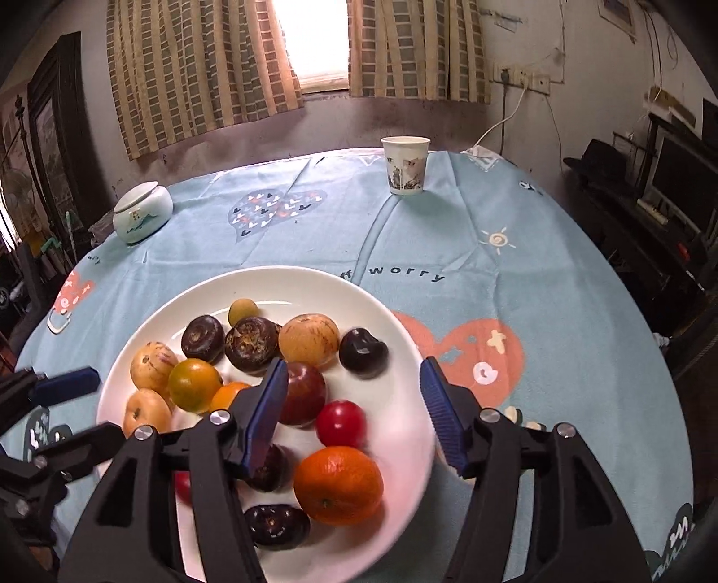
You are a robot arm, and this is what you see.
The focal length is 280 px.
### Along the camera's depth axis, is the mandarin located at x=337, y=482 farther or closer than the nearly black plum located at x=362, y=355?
closer

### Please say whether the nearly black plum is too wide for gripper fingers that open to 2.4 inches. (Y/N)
N

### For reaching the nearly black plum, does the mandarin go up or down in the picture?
up

